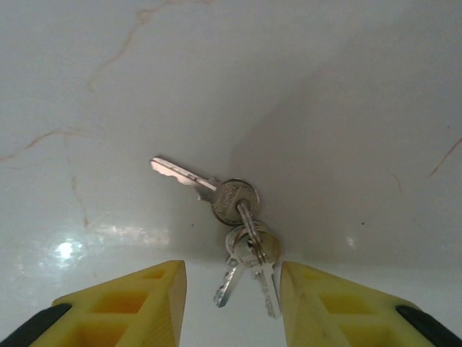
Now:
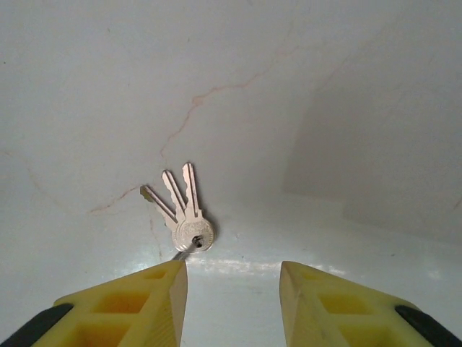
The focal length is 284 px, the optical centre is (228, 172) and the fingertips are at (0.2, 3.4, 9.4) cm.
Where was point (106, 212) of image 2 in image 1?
[8, 164]
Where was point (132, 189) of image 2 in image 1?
[46, 134]
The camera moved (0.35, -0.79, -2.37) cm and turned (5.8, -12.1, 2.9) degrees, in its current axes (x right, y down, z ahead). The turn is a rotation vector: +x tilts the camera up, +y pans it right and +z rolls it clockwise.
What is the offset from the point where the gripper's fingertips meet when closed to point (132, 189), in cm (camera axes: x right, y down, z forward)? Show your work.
In image 1: (46, 134)
Lens distortion: small
With the camera's turn undone = (46, 134) rotated by (-5.8, 12.1, -2.9) degrees = (122, 172)
Shift in y = 172 − 189 = -17 px
Pixels from centre = 172 − 172 = 0 px
Depth = (focal length × move down − pixels from centre × move ahead) ÷ shift = (284 × (-0.79) − 0 × (-2.37)) ÷ (-17) = (-224.36 − 0) ÷ (-17) = -224.36 ÷ (-17) = 13.2 cm
Right of the camera = (x − centre x) × depth ÷ focal length = (132 − 228) × 13.2 ÷ 284 = -4.5 cm
Down from the camera = (y − centre y) × depth ÷ focal length = (189 − 172) × 13.2 ÷ 284 = 0.8 cm
Offset = (right, down, depth) − fingertips = (-4.5, 0.8, 13.2) − (0.2, 3.4, 9.4) = (-4.7, -2.6, 3.8) cm
Between the fingers? no
